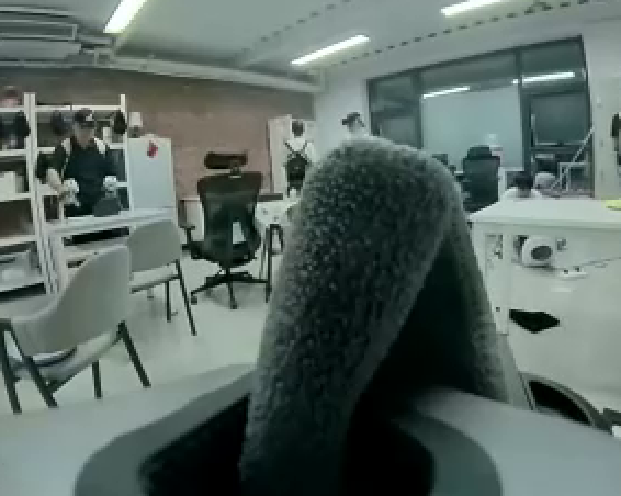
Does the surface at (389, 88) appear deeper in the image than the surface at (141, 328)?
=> Yes
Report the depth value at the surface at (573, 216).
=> Around 1.05 m.
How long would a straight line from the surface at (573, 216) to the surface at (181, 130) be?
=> My estimate is 4.51 m.
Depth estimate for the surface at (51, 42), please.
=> Close to 2.49 m.
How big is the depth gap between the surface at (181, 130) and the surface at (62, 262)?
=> The surface at (181, 130) is farther by 2.44 m.
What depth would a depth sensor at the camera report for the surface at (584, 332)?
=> Approximately 1.57 m.
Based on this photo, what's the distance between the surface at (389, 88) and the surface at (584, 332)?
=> About 4.47 m apart.
